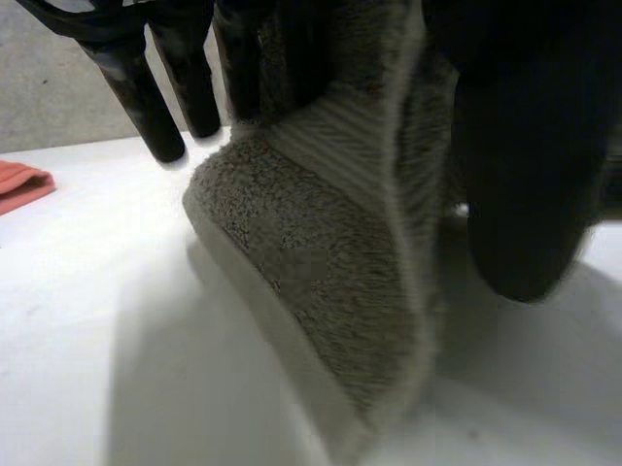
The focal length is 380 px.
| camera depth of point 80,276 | 9.5 inches |
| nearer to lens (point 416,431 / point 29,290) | point 416,431 |
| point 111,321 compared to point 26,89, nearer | point 111,321 |
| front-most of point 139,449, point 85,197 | point 139,449 |
